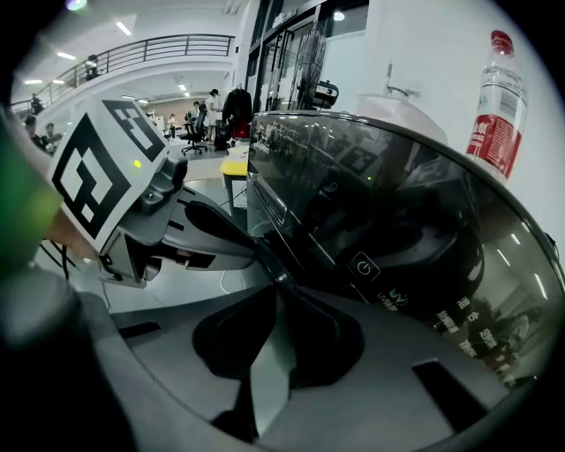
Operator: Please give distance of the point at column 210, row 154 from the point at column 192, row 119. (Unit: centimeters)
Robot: About 119.7 cm.
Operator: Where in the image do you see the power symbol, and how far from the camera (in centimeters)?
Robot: column 364, row 266, 8.7 cm
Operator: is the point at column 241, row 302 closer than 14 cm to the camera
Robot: Yes.
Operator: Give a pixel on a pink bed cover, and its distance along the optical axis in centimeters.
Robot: Can't see any pink bed cover.
